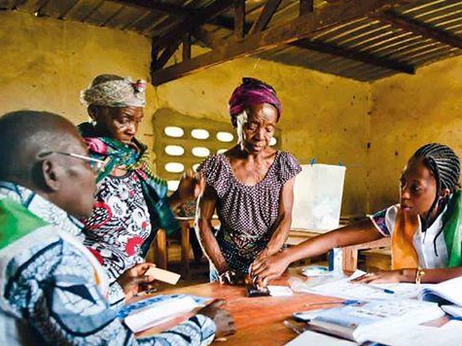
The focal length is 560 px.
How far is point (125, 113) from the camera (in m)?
1.850
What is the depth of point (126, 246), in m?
1.888
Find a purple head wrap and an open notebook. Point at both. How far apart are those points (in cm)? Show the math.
Purple head wrap: pixel (252, 97), depth: about 198.9 cm
Open notebook: pixel (159, 310), depth: about 141.2 cm
Gap across the image: about 69.6 cm
Depth gap = 198.9 - 141.2 = 57.7 cm
Distance = sqrt(gap across the image^2 + depth gap^2) = sqrt(69.6^2 + 57.7^2) = 90.4 cm
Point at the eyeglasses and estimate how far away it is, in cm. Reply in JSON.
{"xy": [90, 159], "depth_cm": 111.5}
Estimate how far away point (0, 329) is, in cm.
94.8
